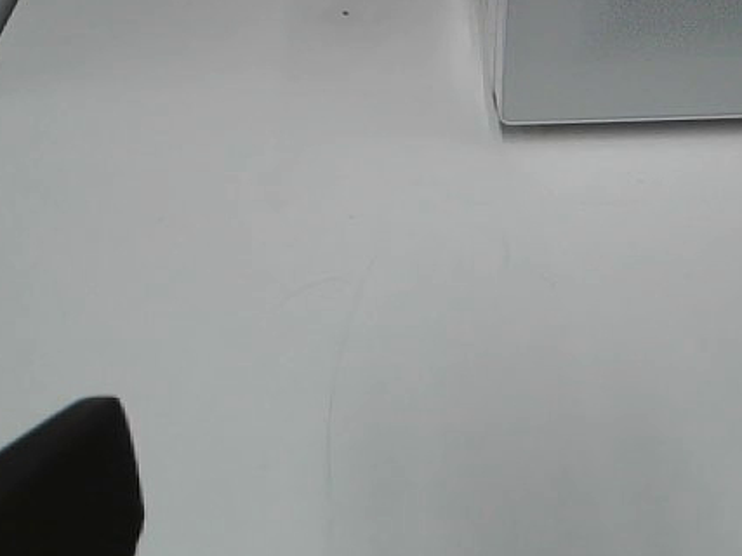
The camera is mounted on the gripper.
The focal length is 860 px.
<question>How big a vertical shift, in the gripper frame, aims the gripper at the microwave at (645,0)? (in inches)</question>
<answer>Up 1.5 inches.</answer>
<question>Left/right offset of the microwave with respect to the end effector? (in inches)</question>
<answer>Right 4.0 inches.</answer>
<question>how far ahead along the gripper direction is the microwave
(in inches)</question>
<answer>15.6 inches.</answer>
